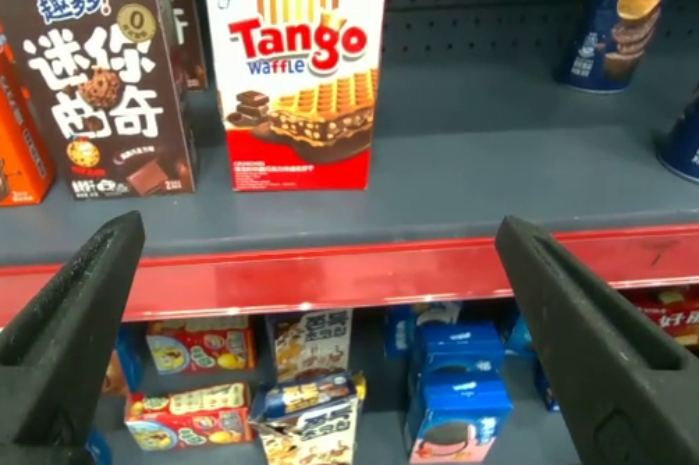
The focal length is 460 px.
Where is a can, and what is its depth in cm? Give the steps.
Location: (616, 31)
Edge pixels: (580, 27), (642, 54)
Apparent size = √((642 - 580)² + (54 - 27)²) = 68 px
True size ≈ 6.1 cm
Distance = focal length · true size / apparent size = 460 · 6.1 / 68 = 41.3 cm
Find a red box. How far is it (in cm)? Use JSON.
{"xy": [192, 418], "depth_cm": 56.6}
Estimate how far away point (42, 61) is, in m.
0.258
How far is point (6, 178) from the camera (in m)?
0.311
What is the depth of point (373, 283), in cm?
29.4
